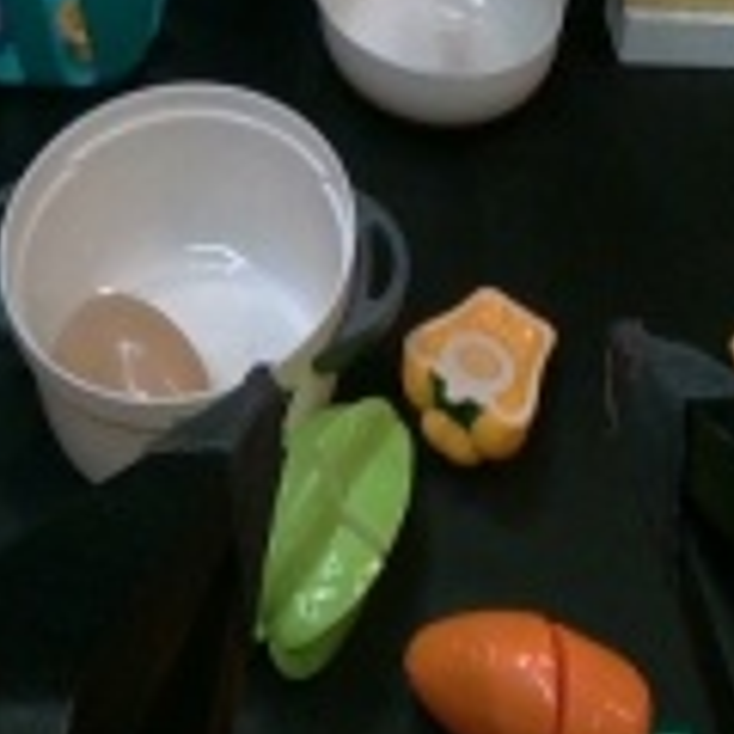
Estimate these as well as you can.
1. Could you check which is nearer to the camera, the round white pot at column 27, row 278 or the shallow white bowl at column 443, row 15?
Closer: the round white pot
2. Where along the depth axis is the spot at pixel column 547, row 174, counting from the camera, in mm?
Maybe 388 mm.
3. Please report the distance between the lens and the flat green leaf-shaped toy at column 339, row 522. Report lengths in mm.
271 mm from the camera.
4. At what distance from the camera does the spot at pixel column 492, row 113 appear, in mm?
Approximately 390 mm.
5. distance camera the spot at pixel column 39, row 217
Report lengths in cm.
Around 29.5 cm.
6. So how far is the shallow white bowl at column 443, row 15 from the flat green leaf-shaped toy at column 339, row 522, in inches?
About 8.7 in, straight-line.
